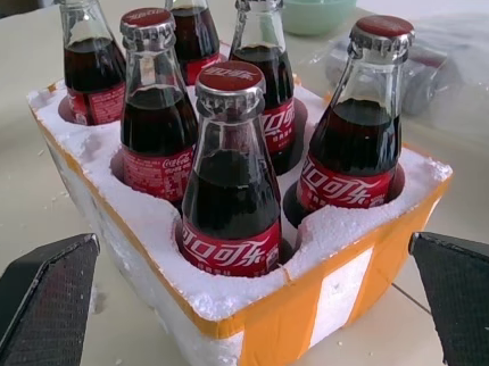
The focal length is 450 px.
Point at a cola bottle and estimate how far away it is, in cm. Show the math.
Location: (349, 166)
Opposite edges: (333, 205), (407, 20)
Apparent size = √((407 - 333)² + (205 - 20)²) = 199 px
Real size ≈ 9.2 cm
Distance from the camera = focal length × real size / apparent size = 450 × 9.2 / 199 = 20.8 cm
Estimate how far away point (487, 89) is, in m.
0.41
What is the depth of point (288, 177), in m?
0.28
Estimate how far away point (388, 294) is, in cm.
30.3
